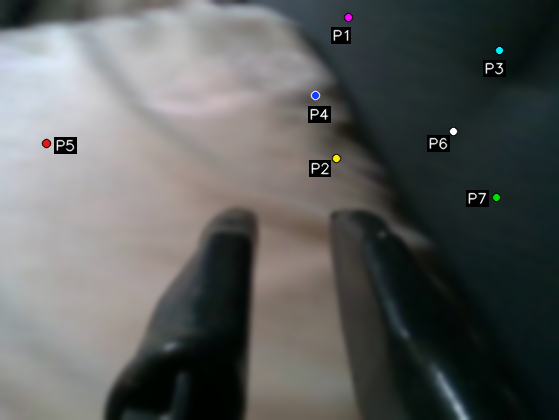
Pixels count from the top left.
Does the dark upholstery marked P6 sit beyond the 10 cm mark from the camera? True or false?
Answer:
True.
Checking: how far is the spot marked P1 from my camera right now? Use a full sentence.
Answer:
In camera coordinates, the spot marked P1 has a depth of 26.9 cm.
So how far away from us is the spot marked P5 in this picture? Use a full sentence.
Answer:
The camera's distance to the spot marked P5 comes out to 20.9 cm.
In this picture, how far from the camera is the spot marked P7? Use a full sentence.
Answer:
The scene depth at the spot marked P7 is 17.3 cm.
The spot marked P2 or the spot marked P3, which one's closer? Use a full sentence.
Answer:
Of the spot marked P3 and the spot marked P2, the one in front from the camera's view is the spot marked P3.
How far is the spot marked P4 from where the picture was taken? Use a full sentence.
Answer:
In this image, the depth of the spot marked P4 is roughly 25.7 cm.
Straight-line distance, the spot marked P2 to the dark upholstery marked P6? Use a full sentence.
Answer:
The dark upholstery marked P6 lies at a distance from the spot marked P2 of about 6.8 cm.
